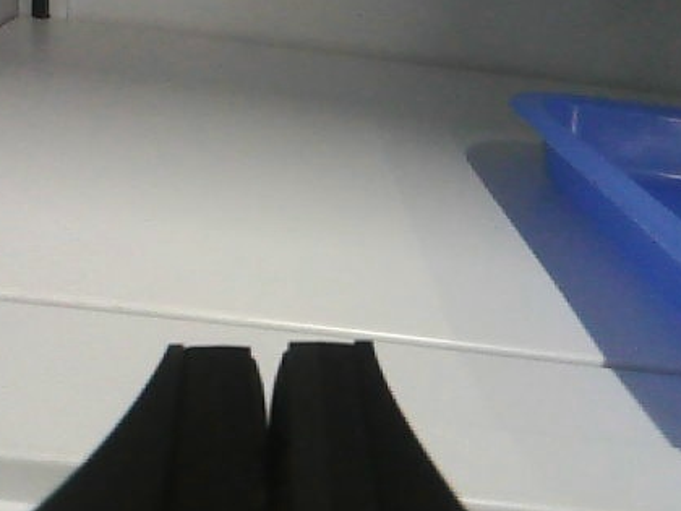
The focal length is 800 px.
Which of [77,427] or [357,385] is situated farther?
[77,427]

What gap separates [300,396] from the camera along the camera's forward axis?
0.10 meters

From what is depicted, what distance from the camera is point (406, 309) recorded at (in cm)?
22.9

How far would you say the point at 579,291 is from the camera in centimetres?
25.7

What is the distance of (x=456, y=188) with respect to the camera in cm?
32.5

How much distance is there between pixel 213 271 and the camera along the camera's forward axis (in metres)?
0.23

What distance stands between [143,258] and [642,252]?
0.15m

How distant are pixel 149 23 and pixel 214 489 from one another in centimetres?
47.6

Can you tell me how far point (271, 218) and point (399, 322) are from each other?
0.226 ft

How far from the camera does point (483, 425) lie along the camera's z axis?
18.7cm

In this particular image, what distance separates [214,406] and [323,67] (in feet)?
1.34

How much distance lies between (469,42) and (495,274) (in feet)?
1.05

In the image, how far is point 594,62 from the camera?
551 millimetres

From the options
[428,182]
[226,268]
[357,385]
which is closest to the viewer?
[357,385]

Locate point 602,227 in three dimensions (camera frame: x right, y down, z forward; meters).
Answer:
(0.089, -0.010, 0.285)

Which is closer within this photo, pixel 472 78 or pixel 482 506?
pixel 482 506

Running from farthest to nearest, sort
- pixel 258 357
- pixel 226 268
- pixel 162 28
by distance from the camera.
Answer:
pixel 162 28 → pixel 226 268 → pixel 258 357

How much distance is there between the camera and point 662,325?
0.800ft

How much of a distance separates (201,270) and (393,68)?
0.32 meters

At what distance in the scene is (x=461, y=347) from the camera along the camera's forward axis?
216 millimetres

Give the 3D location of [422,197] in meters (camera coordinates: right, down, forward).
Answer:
(0.031, -0.022, 0.310)

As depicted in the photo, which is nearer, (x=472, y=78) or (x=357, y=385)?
(x=357, y=385)

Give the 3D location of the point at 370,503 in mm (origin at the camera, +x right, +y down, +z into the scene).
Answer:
(3, 25, 85)
